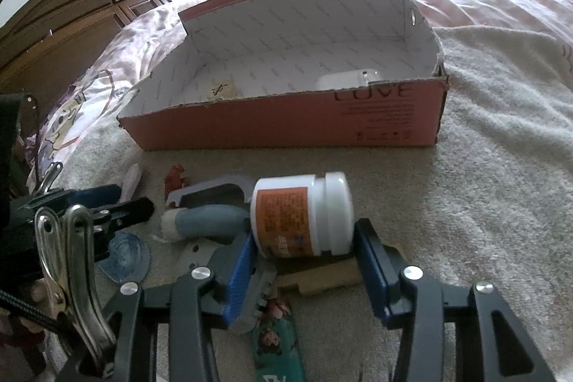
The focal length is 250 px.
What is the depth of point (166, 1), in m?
1.021
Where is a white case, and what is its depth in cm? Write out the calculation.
Position in the image: (348, 80)
Edge pixels: (315, 83), (380, 76)
Apparent size = sqrt((380 - 315)**2 + (83 - 76)**2) = 65 px
True size ~ 4.9 cm
Depth = focal length * true size / apparent size = 250 * 4.9 / 65 = 18.8 cm
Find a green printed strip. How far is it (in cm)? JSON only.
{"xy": [280, 364], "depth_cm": 8.4}
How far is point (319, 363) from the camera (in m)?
0.089
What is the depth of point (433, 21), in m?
0.275
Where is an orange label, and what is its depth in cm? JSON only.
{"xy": [303, 215], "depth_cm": 10.3}
